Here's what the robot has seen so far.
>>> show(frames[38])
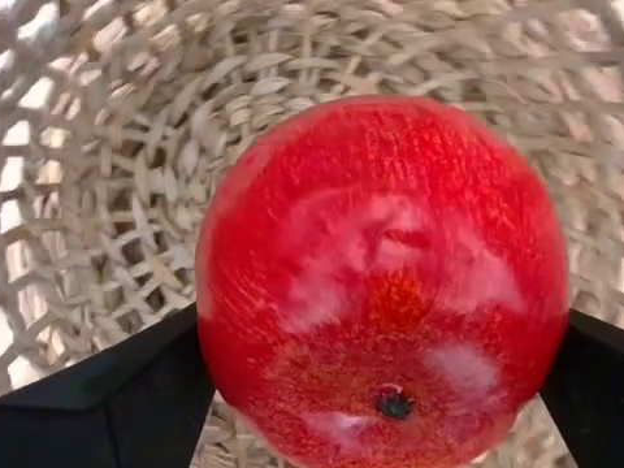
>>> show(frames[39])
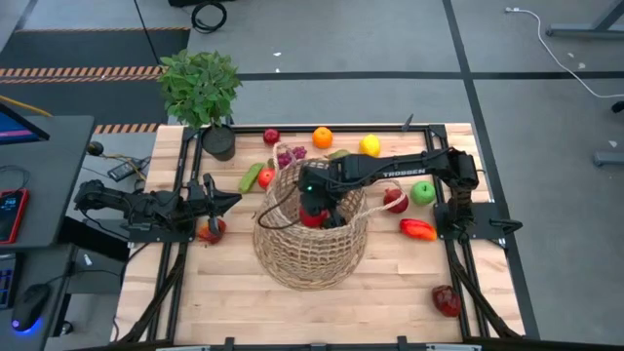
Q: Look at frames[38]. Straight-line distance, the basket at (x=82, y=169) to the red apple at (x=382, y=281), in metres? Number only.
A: 0.216
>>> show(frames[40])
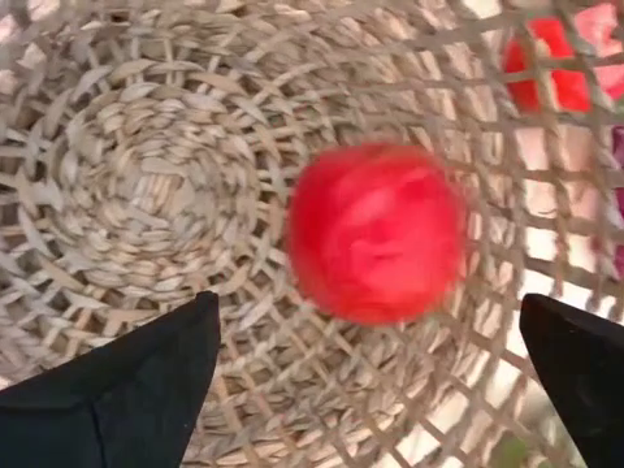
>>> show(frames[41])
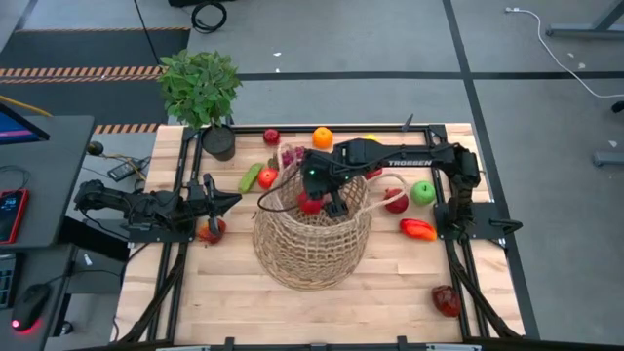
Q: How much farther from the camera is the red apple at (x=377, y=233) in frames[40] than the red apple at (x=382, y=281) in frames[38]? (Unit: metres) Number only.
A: 0.116
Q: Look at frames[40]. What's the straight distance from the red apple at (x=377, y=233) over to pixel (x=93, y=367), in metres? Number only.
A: 0.133
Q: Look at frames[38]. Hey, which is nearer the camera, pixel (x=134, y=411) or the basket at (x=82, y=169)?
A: pixel (x=134, y=411)
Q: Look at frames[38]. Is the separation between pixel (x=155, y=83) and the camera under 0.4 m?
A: Yes.
